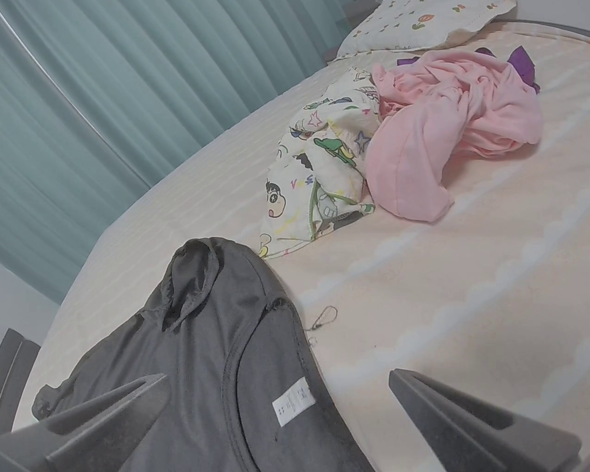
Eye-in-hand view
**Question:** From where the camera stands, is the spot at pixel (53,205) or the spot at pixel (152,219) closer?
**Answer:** the spot at pixel (152,219)

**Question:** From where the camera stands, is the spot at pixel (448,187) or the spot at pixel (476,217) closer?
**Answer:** the spot at pixel (476,217)

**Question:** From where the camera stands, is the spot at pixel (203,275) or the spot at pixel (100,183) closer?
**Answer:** the spot at pixel (203,275)

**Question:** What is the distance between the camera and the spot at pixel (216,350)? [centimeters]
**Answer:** about 20 cm

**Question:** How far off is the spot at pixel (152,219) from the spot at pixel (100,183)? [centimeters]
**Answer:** about 111 cm

